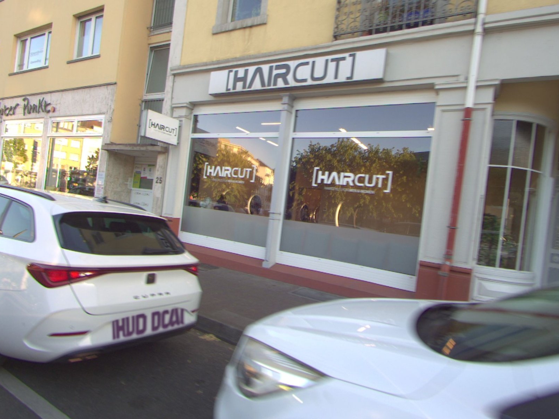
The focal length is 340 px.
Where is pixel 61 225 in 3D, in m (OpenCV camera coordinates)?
(-1.69, 0.12, 2.70)

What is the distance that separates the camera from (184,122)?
861cm

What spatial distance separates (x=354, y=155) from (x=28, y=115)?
11.9 metres

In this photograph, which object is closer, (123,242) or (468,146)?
(123,242)

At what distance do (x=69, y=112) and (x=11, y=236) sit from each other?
1042 cm

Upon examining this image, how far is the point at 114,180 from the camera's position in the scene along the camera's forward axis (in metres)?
10.3

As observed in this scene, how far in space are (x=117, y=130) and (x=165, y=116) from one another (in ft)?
9.43

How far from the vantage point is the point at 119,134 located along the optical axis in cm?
1031

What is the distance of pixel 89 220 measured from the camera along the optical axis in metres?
2.94

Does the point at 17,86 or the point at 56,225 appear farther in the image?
the point at 17,86

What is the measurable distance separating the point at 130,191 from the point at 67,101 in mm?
3726

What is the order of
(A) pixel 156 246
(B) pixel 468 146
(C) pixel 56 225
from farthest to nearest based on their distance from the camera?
(B) pixel 468 146
(A) pixel 156 246
(C) pixel 56 225

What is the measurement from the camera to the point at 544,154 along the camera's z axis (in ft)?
19.7

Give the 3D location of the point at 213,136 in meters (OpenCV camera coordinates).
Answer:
(-1.56, -1.67, 8.29)

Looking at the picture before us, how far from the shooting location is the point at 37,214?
2.85 m

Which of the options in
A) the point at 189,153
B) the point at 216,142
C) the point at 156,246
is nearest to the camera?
the point at 156,246

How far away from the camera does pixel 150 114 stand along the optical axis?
787 centimetres

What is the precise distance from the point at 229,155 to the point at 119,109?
339 cm

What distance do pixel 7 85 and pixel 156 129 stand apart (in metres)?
10.3

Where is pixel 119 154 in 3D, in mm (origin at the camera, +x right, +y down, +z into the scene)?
(-4774, -1586, 10399)

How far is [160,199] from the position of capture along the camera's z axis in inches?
347

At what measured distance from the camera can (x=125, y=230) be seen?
3.07m

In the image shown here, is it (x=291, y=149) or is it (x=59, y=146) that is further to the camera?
(x=59, y=146)
